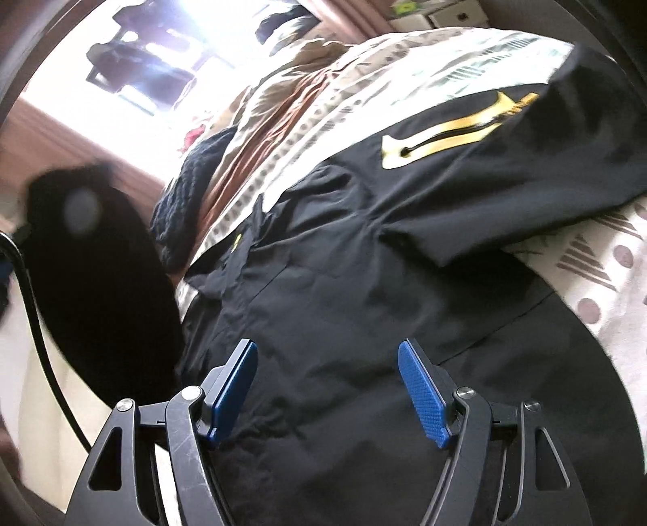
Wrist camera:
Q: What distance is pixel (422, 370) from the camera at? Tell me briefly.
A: In this image, the depth of pixel (422, 370) is roughly 9 centimeters.
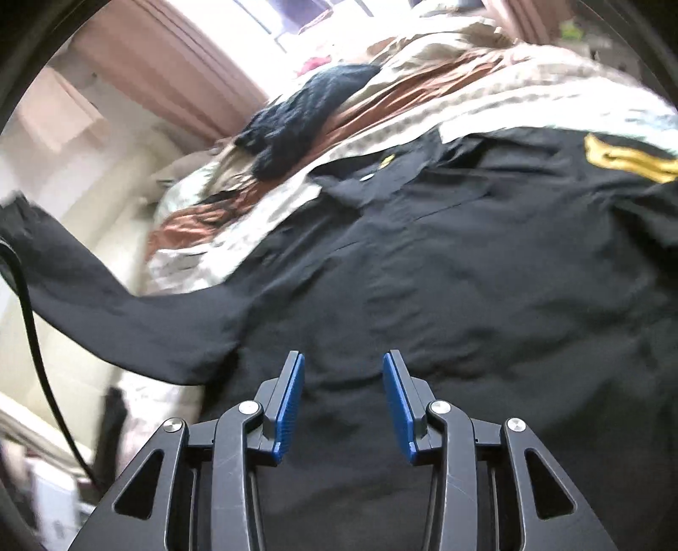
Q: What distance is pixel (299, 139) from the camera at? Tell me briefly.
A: In this image, the depth of pixel (299, 139) is roughly 58 centimeters.
